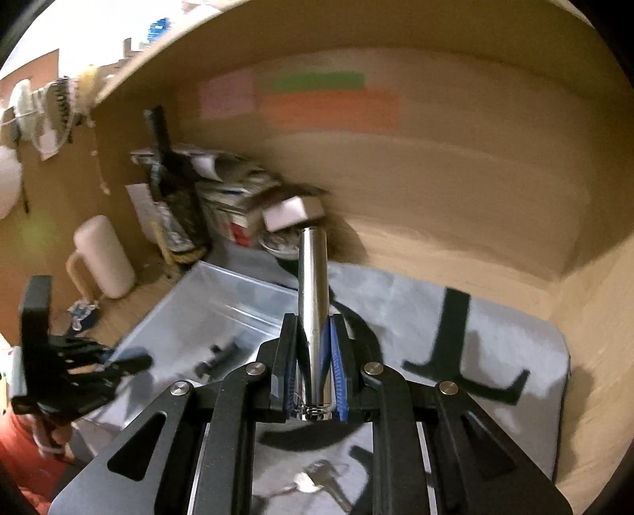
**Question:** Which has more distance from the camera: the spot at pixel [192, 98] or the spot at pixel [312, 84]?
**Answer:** It's the spot at pixel [192, 98].

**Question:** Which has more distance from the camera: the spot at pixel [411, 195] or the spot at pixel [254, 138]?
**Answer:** It's the spot at pixel [254, 138].

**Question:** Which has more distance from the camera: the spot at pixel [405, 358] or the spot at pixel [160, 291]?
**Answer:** It's the spot at pixel [160, 291].

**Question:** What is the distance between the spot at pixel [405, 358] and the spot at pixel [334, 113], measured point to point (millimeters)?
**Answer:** It comes to 340mm.

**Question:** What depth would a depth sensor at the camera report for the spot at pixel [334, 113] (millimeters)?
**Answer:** That's 307mm.

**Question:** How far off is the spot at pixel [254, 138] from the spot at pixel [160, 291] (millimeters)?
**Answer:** Best guess: 325mm.

